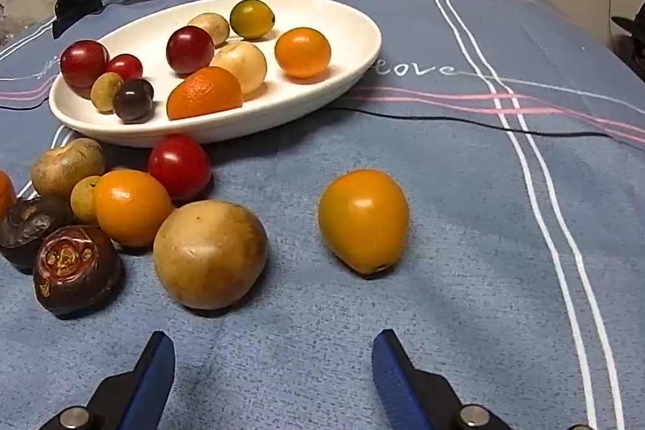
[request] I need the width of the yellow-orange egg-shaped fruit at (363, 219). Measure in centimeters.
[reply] 3.6 cm
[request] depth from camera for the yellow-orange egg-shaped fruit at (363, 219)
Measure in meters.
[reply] 0.145 m
